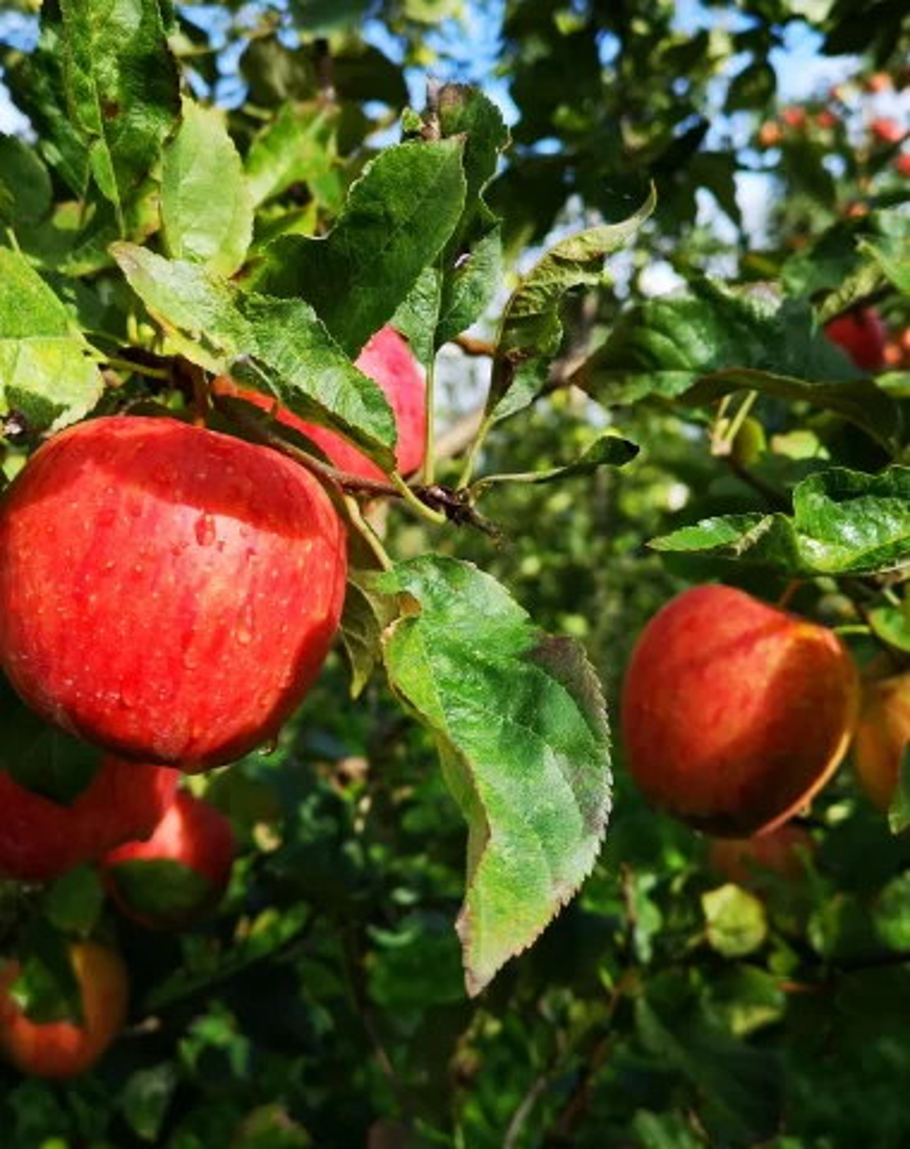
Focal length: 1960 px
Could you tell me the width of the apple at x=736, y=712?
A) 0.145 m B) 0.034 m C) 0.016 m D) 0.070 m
D

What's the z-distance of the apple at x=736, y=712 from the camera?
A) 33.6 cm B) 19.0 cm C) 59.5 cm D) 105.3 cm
C

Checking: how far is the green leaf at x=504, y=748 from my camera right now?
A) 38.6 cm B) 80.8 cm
A

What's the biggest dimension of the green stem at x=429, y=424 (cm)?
2.9 cm

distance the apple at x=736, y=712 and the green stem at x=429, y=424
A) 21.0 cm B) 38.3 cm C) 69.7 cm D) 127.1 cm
A

